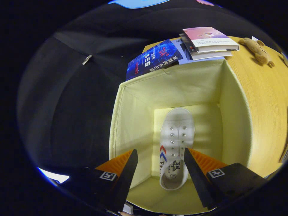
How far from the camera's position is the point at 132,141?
204mm

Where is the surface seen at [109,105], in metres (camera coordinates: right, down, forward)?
(-0.275, -0.022, 0.745)

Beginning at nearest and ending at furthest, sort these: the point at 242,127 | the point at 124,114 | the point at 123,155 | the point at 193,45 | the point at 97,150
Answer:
1. the point at 242,127
2. the point at 123,155
3. the point at 124,114
4. the point at 193,45
5. the point at 97,150

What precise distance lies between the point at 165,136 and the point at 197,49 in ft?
1.051

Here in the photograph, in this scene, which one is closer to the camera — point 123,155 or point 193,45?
point 123,155

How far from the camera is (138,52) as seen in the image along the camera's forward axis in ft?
2.436

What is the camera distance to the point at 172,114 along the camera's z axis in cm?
24.0

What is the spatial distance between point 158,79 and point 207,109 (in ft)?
0.551

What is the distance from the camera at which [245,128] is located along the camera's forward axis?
0.065 meters

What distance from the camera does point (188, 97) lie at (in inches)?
8.29

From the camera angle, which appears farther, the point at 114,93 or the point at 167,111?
the point at 114,93

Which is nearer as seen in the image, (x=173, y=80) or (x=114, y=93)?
(x=173, y=80)

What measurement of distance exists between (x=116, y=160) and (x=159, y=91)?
0.170 metres

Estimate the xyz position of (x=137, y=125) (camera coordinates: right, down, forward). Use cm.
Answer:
(-1.7, 4.7, 22.7)

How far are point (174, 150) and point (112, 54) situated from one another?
3.002 feet

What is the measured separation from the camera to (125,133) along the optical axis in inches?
7.41

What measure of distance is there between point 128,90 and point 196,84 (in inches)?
5.36

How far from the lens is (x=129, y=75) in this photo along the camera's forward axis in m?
0.442

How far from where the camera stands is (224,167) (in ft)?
0.172

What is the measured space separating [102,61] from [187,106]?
2.673 feet

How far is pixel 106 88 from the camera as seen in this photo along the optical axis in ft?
2.441

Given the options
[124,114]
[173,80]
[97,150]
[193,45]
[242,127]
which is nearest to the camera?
[242,127]

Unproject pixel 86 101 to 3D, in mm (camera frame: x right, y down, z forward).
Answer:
(-424, -59, 628)
